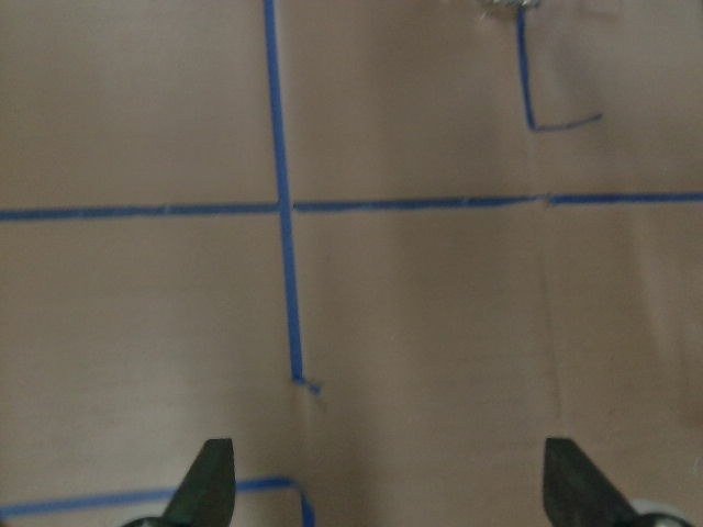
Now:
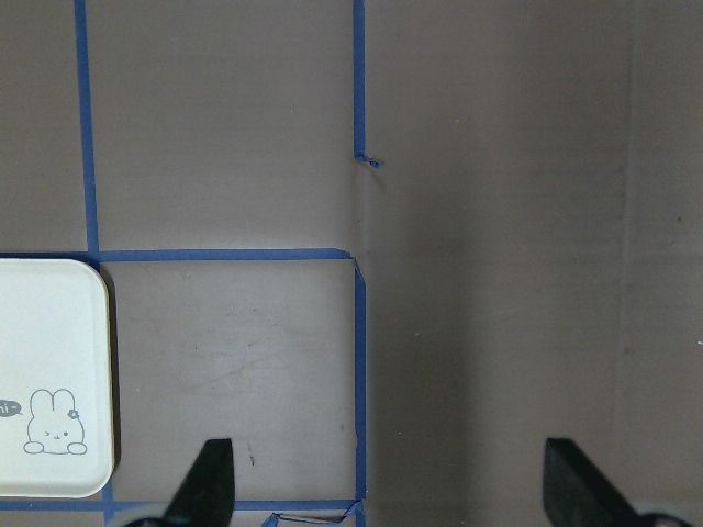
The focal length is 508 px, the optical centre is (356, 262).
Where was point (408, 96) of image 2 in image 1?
[343, 315]
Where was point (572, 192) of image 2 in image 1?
[508, 398]
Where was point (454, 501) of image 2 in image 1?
out of view
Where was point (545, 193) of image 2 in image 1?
[483, 401]
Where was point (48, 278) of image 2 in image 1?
out of view
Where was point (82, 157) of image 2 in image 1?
out of view
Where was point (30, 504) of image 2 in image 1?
out of view
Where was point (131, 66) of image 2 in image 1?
[46, 299]
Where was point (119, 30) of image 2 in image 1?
[34, 261]
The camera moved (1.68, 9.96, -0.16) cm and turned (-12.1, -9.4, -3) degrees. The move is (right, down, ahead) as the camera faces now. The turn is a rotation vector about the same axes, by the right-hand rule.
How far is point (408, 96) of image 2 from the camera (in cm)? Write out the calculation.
Match in image 1: (343, 315)
Lens distortion: small
Without the rotation = (343, 315) rotated by (12.1, 9.4, 3) degrees = (427, 209)
Disparity in y = 209 − 96 = 113 px
Pixels from centre = 209 − 262 = -53 px
Depth = (focal length × move down − pixels from centre × move ahead) / disparity = (508 × 9.96 − (-53) × (-0.16)) / 113 = (5059.68 − 8.48) / 113 = 5051.2 / 113 = 44.7 cm
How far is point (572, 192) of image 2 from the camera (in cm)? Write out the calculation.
Match in image 1: (508, 398)
Lens distortion: small
Without the rotation = (508, 398) rotated by (12.1, 9.4, 3) degrees = (592, 303)
Disparity in y = 303 − 192 = 111 px
Pixels from centre = 303 − 262 = 41 px
Depth = (focal length × move down − pixels from centre × move ahead) / disparity = (508 × 9.96 − 41 × (-0.16)) / 111 = (5059.68 − (-6.56)) / 111 = 5066.24 / 111 = 45.6 cm
